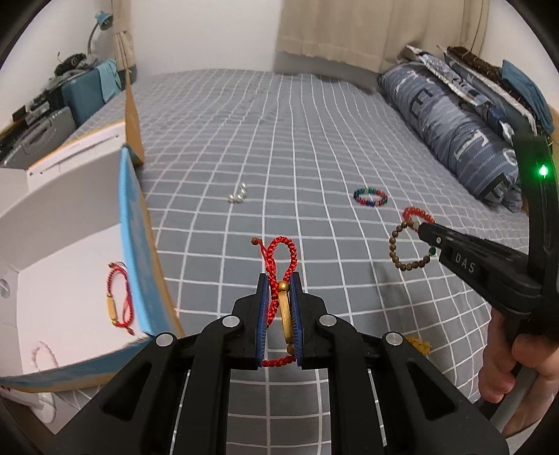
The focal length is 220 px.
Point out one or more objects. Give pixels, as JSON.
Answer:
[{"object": "red cord bracelet", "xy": [279, 255]}, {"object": "wooden bead bracelet", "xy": [407, 246]}, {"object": "teal suitcase", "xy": [81, 94]}, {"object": "box", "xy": [70, 245]}]

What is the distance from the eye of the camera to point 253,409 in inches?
5.88

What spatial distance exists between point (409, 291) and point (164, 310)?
30.2 cm

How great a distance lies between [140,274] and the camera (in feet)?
0.422

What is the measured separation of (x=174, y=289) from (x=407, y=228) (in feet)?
1.248

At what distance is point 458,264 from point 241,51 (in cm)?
123.7

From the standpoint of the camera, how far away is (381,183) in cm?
42.3

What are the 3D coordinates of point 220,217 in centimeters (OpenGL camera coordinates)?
(-8.4, 1.9, -30.5)

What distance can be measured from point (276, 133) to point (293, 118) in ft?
0.471

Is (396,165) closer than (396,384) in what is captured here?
No

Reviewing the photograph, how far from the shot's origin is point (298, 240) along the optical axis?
29.2 cm

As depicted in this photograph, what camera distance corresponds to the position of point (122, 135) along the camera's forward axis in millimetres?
355

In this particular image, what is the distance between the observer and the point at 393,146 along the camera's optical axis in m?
0.600

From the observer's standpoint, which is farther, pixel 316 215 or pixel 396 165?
pixel 396 165

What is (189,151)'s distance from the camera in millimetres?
429

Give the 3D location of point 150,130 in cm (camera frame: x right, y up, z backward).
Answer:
(-38.3, 29.6, -51.0)

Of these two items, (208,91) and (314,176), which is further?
(208,91)

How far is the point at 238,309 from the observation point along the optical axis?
0.086 meters
